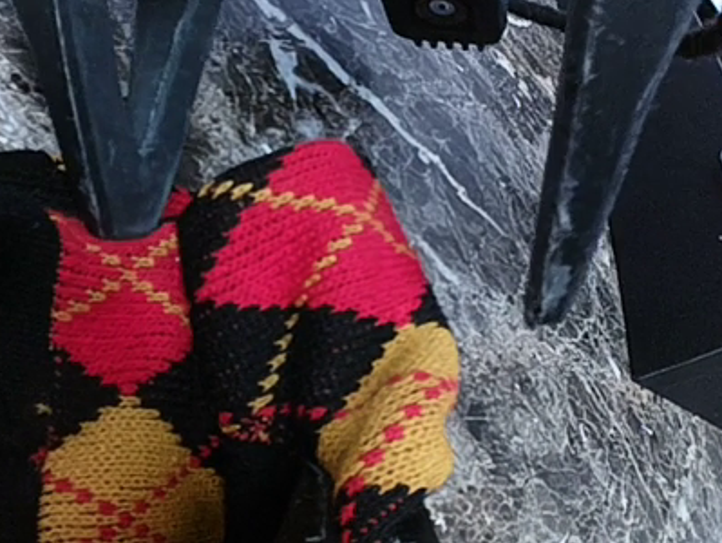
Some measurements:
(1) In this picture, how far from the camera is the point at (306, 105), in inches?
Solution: Depth: 6.3 inches.
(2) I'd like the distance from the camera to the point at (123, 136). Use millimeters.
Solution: Close to 95 millimeters.
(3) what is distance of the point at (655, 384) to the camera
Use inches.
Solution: The camera is 8.7 inches from the point at (655, 384).
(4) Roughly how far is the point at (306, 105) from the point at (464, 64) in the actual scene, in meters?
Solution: It comes to 0.096 meters.
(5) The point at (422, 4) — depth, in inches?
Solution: It's about 6.5 inches away.
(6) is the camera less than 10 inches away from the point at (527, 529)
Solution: yes
